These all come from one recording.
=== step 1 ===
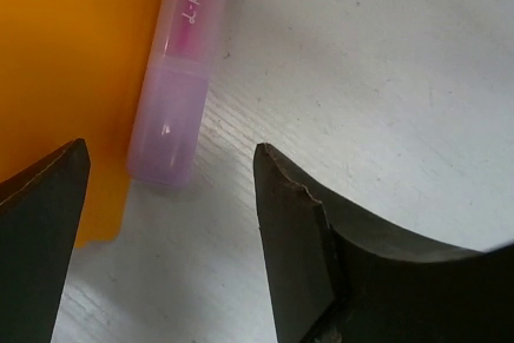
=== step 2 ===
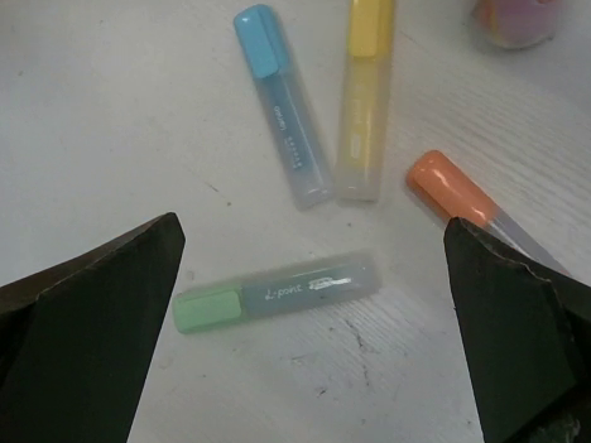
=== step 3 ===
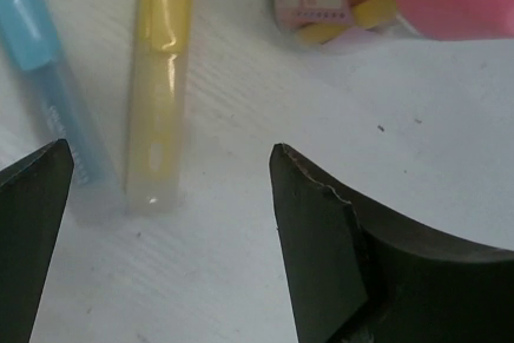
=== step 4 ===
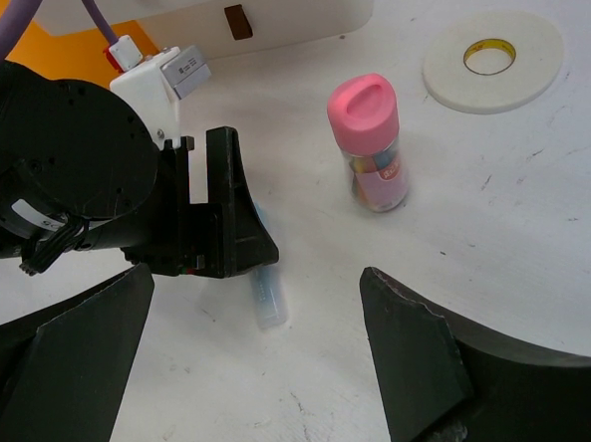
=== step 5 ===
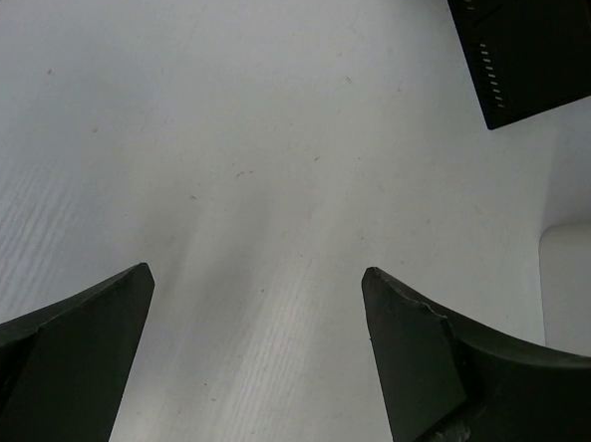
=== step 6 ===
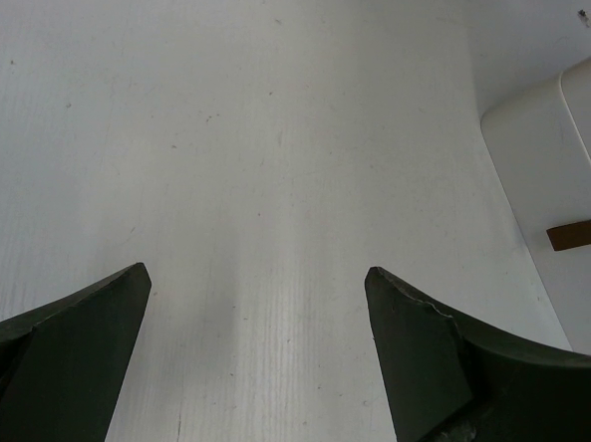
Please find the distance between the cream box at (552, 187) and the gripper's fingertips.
0.323 m

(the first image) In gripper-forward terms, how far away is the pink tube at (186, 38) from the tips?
0.042 m

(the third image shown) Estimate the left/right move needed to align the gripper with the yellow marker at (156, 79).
left by 0.008 m

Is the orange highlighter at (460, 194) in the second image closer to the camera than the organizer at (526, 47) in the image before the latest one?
yes

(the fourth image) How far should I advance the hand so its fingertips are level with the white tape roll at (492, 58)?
0.262 m

